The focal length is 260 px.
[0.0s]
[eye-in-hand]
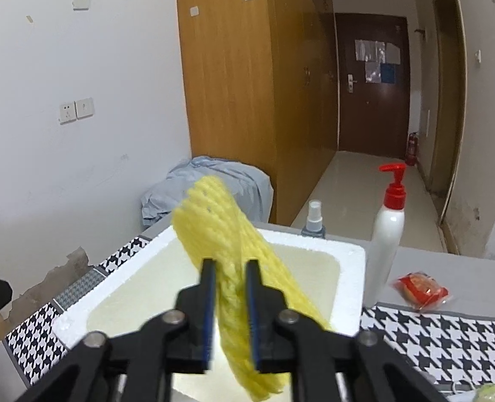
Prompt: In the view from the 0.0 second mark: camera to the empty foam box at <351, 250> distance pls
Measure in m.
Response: I'd say 0.2 m.

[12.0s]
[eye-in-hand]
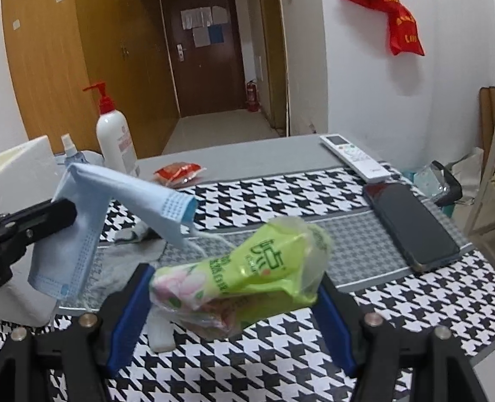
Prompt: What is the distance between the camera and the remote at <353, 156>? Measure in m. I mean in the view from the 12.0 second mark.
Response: Somewhere near 0.4 m.

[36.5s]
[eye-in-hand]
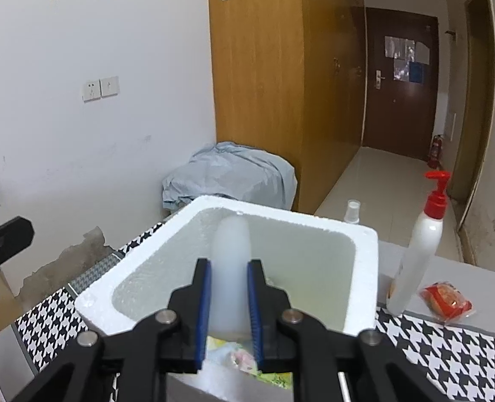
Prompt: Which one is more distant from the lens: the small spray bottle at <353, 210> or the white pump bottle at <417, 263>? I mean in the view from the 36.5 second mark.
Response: Looks like the small spray bottle.

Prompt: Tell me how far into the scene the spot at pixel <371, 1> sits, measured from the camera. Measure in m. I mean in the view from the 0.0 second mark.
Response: Around 2.5 m.

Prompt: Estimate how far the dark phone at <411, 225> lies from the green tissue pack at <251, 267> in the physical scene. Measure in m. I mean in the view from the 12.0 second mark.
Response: Straight line: 0.3 m.

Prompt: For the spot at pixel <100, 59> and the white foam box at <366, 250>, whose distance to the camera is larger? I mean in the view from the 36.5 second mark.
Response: It would be the spot at pixel <100, 59>.

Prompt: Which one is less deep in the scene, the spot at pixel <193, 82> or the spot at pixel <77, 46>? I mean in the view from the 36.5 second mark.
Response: The closer one is the spot at pixel <77, 46>.

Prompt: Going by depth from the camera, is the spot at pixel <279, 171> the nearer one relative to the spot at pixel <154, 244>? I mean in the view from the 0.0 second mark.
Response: no

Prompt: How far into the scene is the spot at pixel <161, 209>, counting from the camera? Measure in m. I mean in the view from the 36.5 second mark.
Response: I'd estimate 1.4 m.

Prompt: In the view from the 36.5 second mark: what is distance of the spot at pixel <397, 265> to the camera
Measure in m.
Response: That's 0.4 m.

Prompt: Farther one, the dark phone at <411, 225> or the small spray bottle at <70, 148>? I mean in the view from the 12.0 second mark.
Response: The small spray bottle is the farther one.

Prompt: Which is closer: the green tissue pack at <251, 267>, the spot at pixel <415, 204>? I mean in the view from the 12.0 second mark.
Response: The green tissue pack at <251, 267> is in front.

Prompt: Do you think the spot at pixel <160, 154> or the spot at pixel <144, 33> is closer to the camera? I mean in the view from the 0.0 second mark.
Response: Looks like the spot at pixel <144, 33>.

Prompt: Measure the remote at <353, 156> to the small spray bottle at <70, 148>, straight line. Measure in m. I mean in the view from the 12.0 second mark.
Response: The distance is about 0.5 m.

